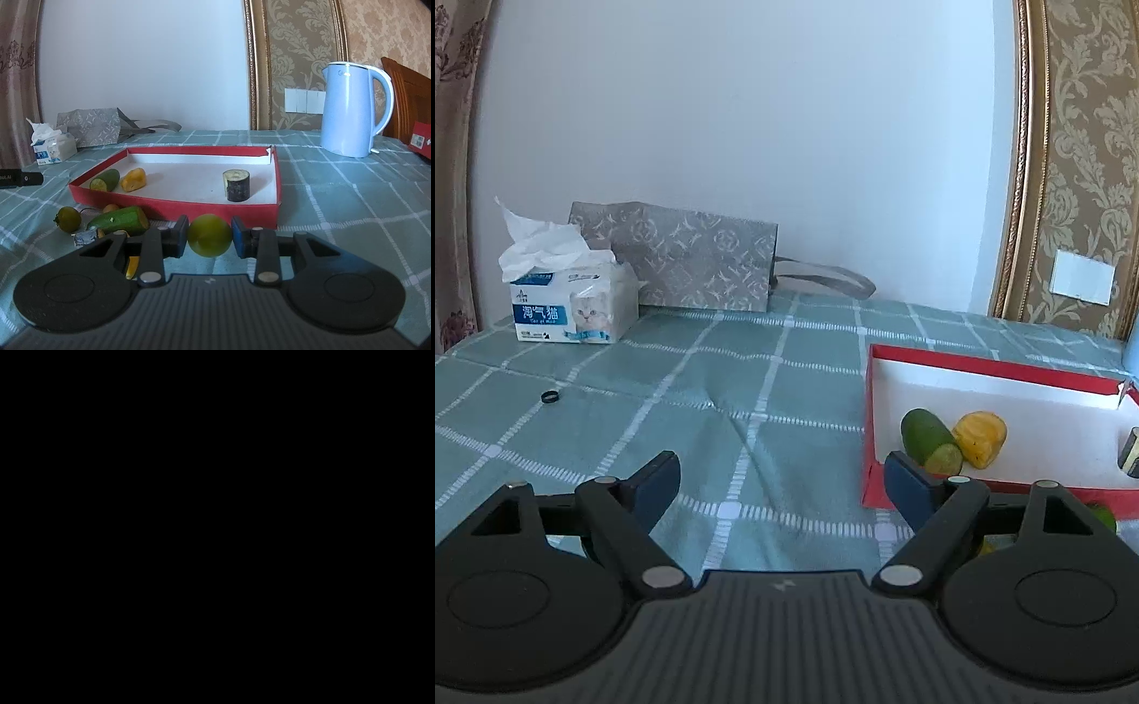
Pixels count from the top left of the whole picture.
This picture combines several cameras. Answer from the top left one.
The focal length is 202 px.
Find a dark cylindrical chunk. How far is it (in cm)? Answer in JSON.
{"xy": [238, 189], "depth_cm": 25.8}
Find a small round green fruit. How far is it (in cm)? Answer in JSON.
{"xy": [69, 219], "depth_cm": 21.2}
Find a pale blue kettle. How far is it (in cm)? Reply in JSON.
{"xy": [350, 107], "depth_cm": 37.9}
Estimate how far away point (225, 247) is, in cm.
12.5
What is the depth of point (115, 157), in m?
0.397
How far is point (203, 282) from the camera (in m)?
0.055
